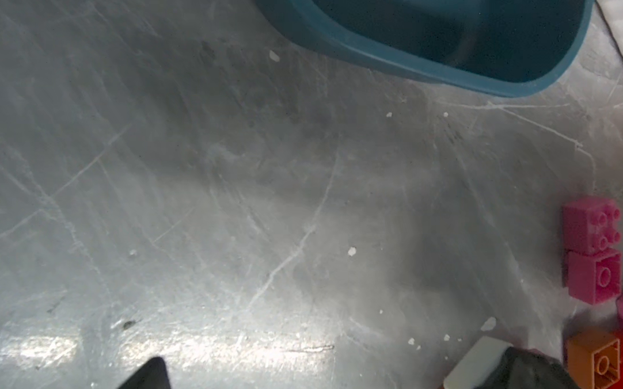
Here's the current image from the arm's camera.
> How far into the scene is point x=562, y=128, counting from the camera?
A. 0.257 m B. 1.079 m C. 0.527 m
A
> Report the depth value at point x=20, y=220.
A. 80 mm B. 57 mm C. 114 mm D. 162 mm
D
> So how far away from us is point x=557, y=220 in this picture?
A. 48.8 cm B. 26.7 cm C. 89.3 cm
B
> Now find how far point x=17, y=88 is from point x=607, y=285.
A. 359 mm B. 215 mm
A
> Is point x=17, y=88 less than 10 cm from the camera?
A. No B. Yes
A
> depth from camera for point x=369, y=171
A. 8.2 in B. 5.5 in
A
